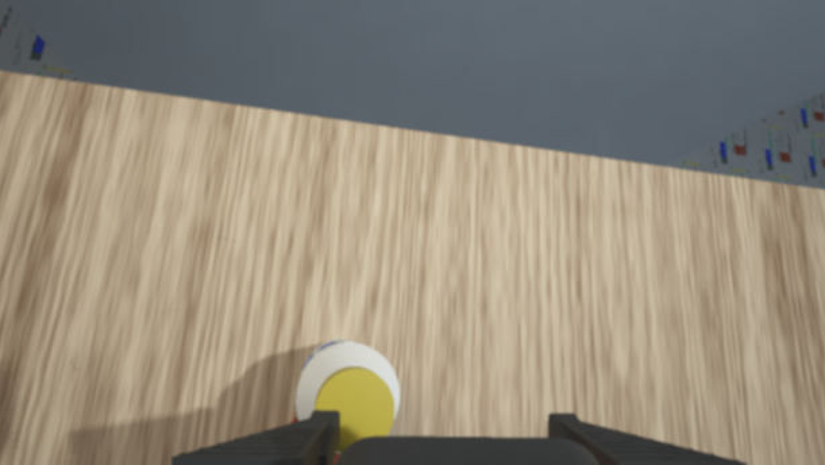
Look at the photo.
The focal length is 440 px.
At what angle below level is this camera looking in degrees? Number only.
73
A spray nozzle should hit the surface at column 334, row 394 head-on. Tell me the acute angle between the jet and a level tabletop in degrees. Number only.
90
